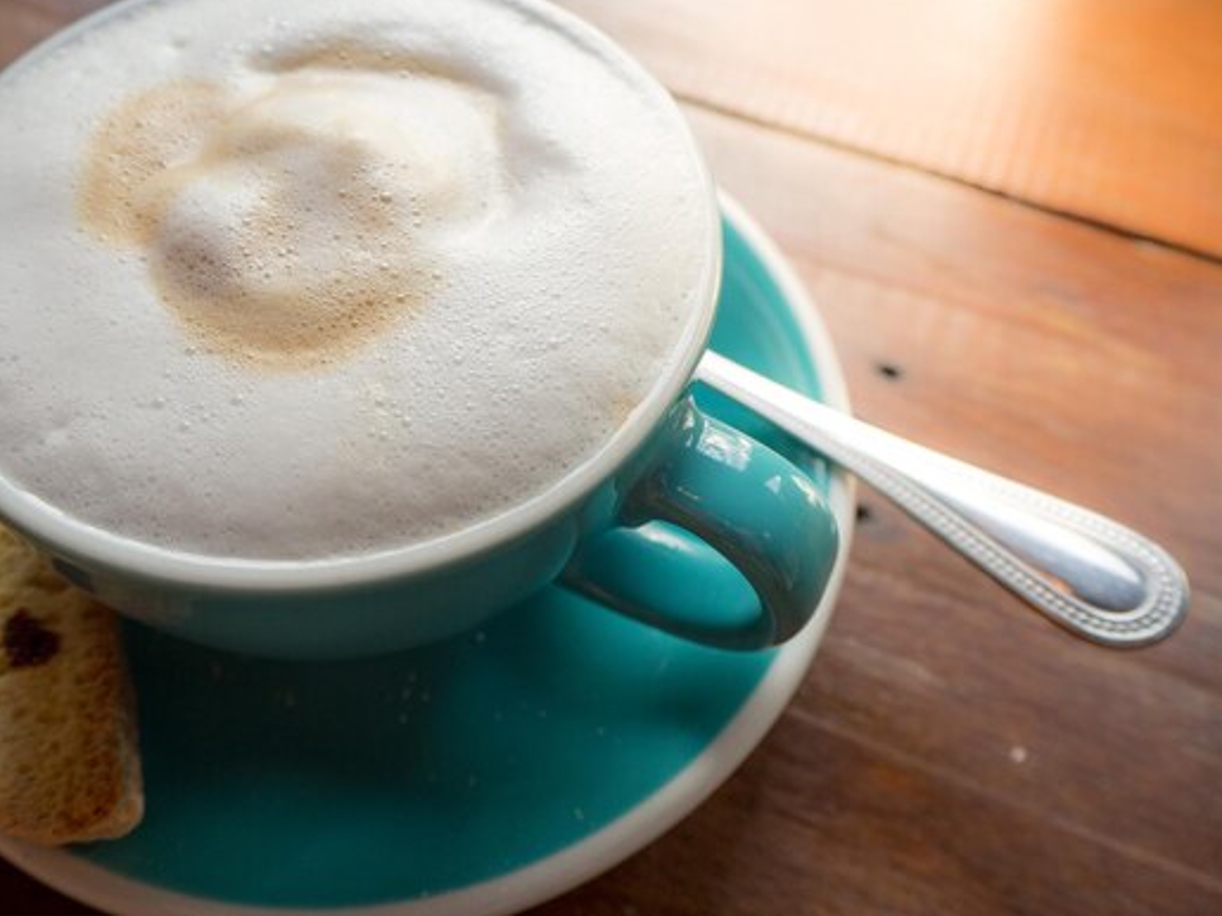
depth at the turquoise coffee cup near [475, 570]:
25 cm.
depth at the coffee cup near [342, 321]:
25 cm.
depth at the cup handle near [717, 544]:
27 cm.
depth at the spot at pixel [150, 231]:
27 cm.
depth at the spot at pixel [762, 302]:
32 cm.
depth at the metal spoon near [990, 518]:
29 cm.
